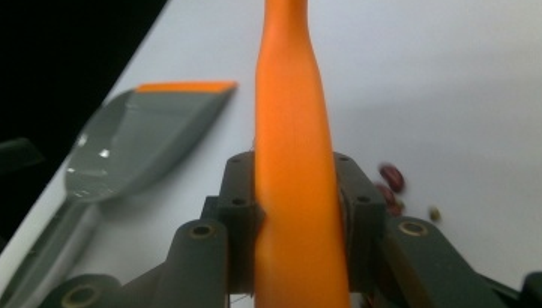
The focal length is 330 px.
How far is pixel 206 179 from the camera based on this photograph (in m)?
0.245

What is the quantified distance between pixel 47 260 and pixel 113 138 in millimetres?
151

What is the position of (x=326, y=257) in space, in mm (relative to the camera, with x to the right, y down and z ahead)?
(13, 24, 74)

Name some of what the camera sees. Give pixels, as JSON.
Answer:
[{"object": "orange plastic brush handle", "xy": [293, 129]}]

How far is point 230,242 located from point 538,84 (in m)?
0.159

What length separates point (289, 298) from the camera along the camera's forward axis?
69 millimetres

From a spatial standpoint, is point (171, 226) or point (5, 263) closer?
point (171, 226)

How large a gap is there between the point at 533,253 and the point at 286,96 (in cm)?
11.2

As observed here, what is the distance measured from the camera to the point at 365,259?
78 mm

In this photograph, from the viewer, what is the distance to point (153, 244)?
0.798 feet

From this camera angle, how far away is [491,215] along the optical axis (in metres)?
0.135

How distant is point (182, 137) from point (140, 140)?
96mm

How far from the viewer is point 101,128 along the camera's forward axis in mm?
366

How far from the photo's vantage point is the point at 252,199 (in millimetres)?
80

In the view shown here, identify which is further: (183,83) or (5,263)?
(5,263)

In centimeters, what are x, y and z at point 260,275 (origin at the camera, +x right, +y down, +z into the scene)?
(-0.2, 2.8, 7.3)

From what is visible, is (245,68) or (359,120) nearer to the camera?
(359,120)

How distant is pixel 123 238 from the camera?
0.267 meters
